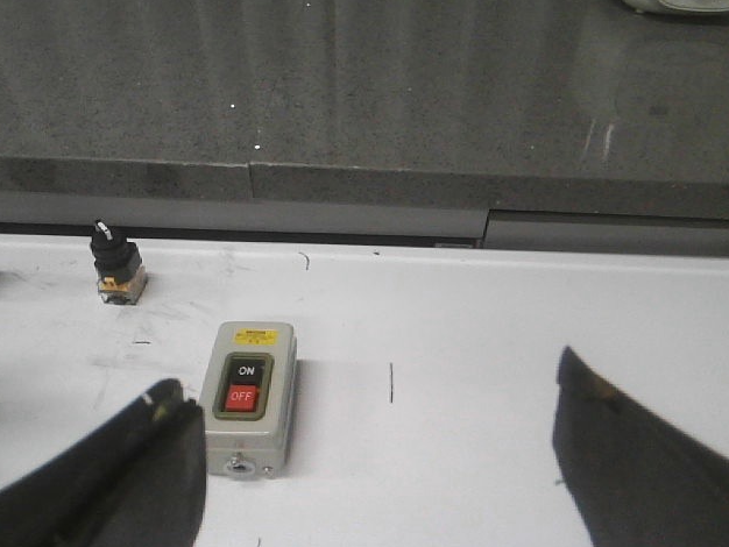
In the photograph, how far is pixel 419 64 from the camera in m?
0.672

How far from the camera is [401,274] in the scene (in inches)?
21.35

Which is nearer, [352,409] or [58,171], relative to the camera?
[352,409]

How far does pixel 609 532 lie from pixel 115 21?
2.714 feet

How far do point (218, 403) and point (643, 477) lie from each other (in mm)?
323

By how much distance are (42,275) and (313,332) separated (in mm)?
258

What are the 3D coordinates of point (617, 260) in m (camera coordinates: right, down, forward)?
(0.248, -0.013, 0.566)

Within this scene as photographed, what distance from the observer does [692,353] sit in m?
0.482

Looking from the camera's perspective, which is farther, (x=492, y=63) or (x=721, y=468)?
(x=492, y=63)

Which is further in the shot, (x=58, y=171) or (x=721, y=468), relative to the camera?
(x=58, y=171)

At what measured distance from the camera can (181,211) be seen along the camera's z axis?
55.2cm

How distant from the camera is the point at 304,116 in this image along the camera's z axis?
568mm

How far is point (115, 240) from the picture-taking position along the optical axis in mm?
468

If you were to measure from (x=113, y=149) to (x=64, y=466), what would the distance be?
48.7 cm

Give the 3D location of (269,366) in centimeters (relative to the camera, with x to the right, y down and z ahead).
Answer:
(-6.5, 6.3, 39.4)

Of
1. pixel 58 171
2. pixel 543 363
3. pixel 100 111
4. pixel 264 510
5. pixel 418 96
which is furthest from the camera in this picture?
pixel 418 96

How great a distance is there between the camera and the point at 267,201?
0.539 metres

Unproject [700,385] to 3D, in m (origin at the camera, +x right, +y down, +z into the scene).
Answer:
(0.264, 0.088, 0.458)

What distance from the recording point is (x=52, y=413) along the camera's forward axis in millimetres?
423

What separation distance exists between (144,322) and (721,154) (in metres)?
0.543

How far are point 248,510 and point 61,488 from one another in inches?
12.86

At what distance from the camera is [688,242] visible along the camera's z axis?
0.562m

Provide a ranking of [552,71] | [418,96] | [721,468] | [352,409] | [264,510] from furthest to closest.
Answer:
[552,71], [418,96], [352,409], [264,510], [721,468]
